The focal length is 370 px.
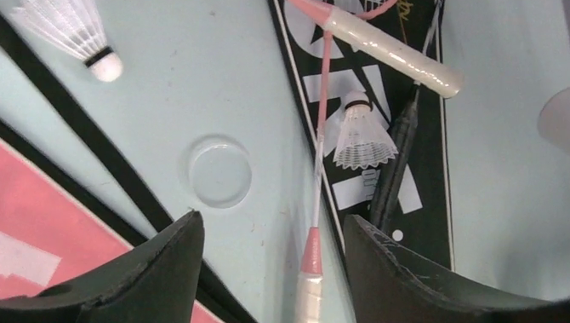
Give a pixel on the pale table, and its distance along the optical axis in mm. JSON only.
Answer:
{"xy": [194, 76], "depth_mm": 354}

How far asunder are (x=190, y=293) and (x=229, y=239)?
0.744 feet

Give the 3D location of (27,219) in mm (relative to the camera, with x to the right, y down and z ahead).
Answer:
(-200, 45, 275)

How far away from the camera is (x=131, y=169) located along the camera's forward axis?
0.322 meters

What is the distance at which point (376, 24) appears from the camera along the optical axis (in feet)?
1.432

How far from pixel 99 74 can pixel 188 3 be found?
0.115 metres

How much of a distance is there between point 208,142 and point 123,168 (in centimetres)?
8.0

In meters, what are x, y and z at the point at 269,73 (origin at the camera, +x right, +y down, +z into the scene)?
(-0.017, -0.091, 0.386)

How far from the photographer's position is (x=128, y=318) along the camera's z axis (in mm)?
73

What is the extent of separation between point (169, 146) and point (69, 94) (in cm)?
9.3

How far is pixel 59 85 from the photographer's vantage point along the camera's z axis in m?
0.306

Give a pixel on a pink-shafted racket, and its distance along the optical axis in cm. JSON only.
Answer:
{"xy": [311, 259], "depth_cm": 35.3}

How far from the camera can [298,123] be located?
1.289ft

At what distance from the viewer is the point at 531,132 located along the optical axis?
0.547 metres

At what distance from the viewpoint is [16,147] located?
0.278m

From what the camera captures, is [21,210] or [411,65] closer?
[21,210]

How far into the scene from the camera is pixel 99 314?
61 mm

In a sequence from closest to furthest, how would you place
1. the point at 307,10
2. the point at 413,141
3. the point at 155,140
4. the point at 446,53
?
the point at 155,140, the point at 307,10, the point at 413,141, the point at 446,53

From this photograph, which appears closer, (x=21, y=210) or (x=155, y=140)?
(x=21, y=210)
